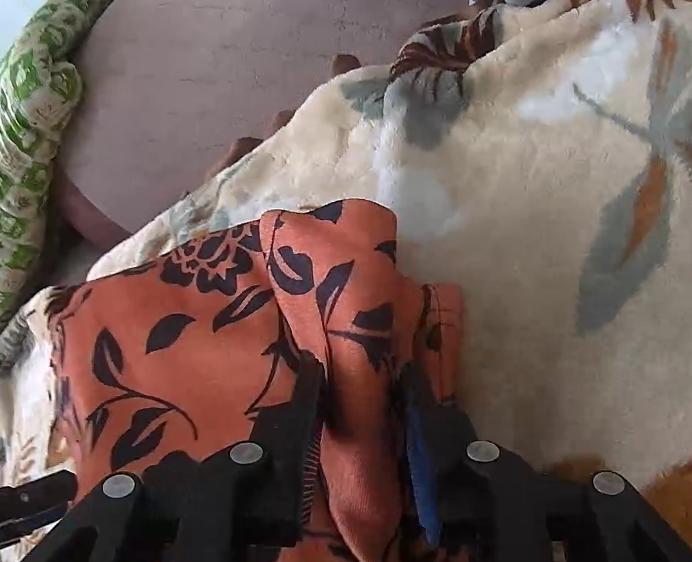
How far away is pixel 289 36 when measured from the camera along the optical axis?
0.306 m

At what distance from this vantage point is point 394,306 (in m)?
0.127

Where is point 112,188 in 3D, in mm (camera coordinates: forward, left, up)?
(412, 258, 99)

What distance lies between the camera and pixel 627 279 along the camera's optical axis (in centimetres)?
13.0

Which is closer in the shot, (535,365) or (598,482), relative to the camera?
(598,482)

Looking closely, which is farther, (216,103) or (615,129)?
(216,103)

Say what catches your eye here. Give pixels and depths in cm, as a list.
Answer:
- green-patterned cloth (23,162): 33.6 cm
- blanket (658,217): 12.9 cm

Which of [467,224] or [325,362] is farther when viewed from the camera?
[467,224]

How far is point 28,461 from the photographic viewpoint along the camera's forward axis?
1.161ft

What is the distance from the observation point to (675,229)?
12.2cm

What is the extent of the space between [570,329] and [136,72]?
16.12 inches

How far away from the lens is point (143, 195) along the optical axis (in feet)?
1.356

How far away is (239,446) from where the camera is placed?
8.2 centimetres

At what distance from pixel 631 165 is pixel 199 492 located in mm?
185

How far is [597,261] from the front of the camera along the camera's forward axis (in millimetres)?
140

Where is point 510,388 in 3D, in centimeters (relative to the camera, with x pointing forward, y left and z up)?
(14.1, -5.8, -3.9)

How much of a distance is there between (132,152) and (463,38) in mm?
328

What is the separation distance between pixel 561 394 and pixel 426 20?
0.960ft
